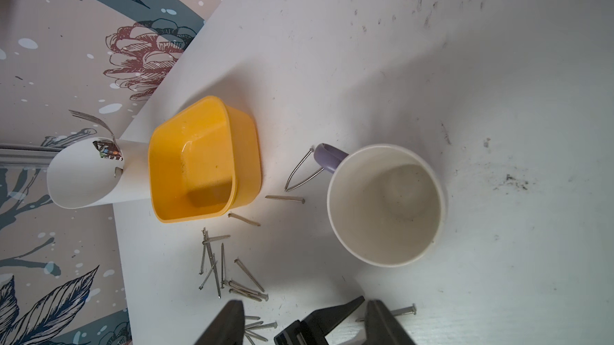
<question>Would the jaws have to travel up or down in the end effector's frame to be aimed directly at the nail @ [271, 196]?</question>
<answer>For pointing at the nail @ [271, 196], the required vertical shift in the gripper frame is down.</answer>
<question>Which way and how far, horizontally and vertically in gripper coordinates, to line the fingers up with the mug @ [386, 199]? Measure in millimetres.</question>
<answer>The in-plane displacement from the gripper axis to the mug @ [386, 199] amounts to 90 millimetres to the right and 45 millimetres down.</answer>
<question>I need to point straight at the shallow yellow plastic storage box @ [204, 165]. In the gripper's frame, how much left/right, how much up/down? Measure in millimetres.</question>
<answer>Shift 193 millimetres to the left and 90 millimetres down.</answer>
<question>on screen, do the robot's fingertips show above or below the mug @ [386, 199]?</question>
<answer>In the 2D image, the robot's fingertips are below the mug @ [386, 199].</answer>
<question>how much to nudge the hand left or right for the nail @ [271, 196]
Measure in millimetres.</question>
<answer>50 millimetres to the left.</answer>
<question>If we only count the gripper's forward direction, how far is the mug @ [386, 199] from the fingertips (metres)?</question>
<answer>Estimated 0.157 metres.</answer>
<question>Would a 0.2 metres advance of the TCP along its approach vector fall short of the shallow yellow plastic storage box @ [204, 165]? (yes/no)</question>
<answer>Yes</answer>
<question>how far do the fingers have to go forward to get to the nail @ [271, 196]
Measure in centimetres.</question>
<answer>I'd say 24.4 centimetres.</answer>
